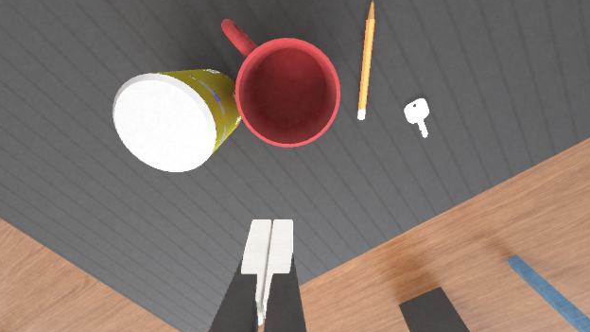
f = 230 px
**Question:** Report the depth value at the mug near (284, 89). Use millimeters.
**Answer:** 254 mm

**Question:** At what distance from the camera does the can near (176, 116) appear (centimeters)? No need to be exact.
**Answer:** 16 cm

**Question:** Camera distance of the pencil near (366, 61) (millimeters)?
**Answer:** 239 mm

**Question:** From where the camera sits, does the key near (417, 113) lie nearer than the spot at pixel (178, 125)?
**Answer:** No

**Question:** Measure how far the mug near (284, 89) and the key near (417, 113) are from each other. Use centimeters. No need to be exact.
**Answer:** 16 cm

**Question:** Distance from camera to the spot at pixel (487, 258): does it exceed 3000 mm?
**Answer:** No

